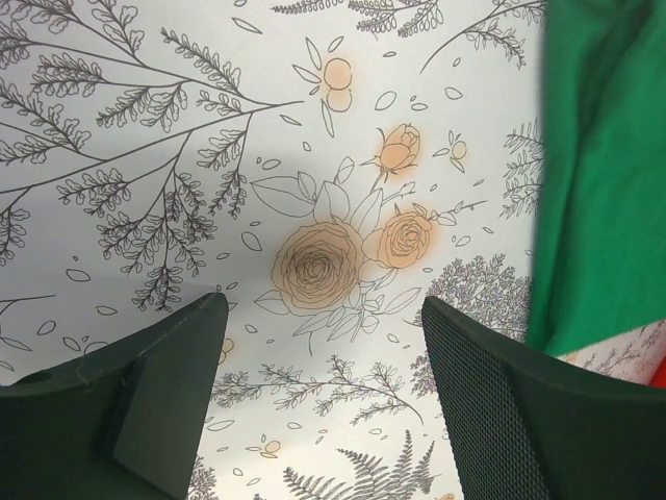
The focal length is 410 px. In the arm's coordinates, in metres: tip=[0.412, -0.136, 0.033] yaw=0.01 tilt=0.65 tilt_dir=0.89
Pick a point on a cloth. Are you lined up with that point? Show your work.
Cloth: pixel (599, 268)
Going straight down, the gripper lands at: (302, 284)
Offset right in the image ≈ 0.175 m
Offset up in the image ≈ -0.021 m (measured in the arm's xy plane; from this camera angle, the point appears above the landing spot)
Image right, in the arm's axes = (cos(yaw), sin(yaw)) = (cos(0.01), sin(0.01)) = (1.000, 0.010)
Image up, in the arm's axes = (-sin(yaw), cos(yaw)) = (-0.010, 1.000)
Move = offset right · image right + offset up · image up = 0.175 · (1.000, 0.010) + (-0.021) · (-0.010, 1.000) = (0.175, -0.019) m
Goal = tip + move = (0.412, -0.136) + (0.175, -0.019) = (0.587, -0.155) m
Distance to move = √(0.175² + (-0.019)²) = 0.176 m
Lined up (within 0.02 m)? 0.176 ≥ 0.02, so no
